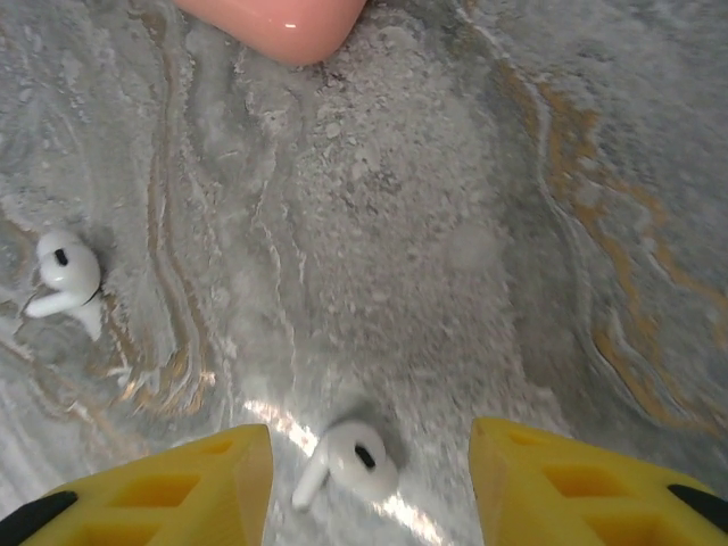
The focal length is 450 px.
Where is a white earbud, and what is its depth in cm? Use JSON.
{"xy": [69, 264], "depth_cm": 13.0}
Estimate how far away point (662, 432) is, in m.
0.100
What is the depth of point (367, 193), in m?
0.115
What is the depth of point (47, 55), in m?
0.142
